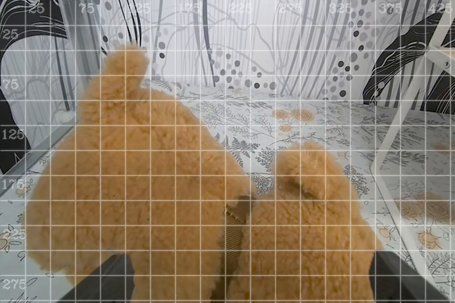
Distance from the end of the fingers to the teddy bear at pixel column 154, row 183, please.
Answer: Close to 74 mm.
